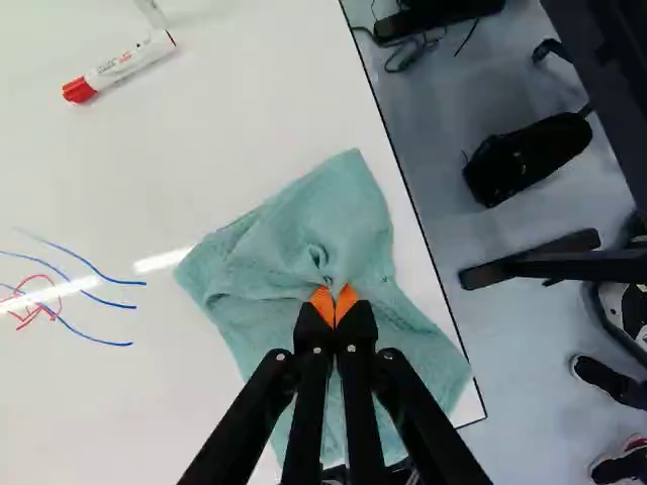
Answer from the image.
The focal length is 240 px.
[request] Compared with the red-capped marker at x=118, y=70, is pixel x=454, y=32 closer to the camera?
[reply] No
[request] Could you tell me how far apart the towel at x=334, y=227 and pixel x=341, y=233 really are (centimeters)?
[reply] 0.8cm or so.
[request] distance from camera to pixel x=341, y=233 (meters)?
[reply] 0.201m from the camera.
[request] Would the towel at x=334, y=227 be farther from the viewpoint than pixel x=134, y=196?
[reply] No
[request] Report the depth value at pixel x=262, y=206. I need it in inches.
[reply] 8.4in, roughly.
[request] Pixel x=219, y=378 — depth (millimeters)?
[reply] I'd say 225mm.
